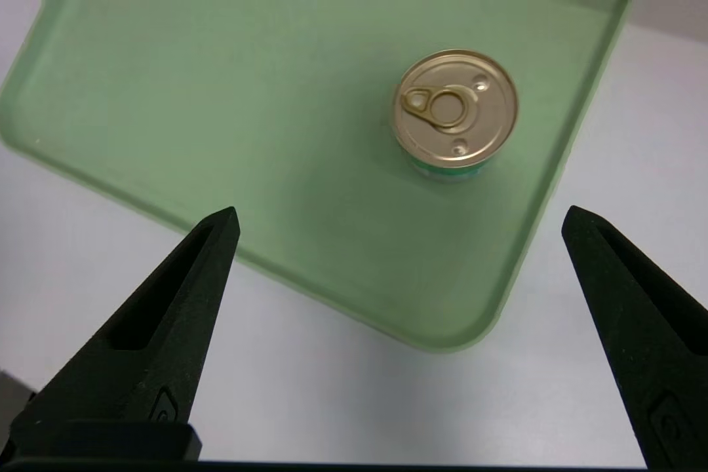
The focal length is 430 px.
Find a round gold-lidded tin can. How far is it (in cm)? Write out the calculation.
Position in the image: (456, 107)
Edges: (411, 158), (494, 61)
Size in pixels = √((494 − 411)² + (158 − 61)²) = 128 px
Actual size ≈ 6.8 cm
Depth = focal length × actual size / size in pixels = 430 × 6.8 / 128 = 22.8 cm
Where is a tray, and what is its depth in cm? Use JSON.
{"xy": [200, 105], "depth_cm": 29.3}
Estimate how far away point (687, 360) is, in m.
0.07
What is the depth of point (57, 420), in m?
0.06
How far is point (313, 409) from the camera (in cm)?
25.4
